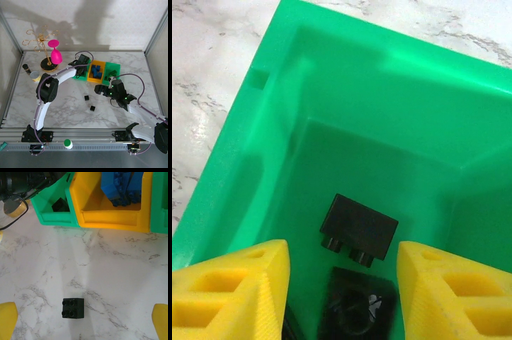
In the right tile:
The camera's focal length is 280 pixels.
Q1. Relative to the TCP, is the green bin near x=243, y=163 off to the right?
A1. no

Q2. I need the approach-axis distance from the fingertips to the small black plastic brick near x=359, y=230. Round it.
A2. 0.03 m

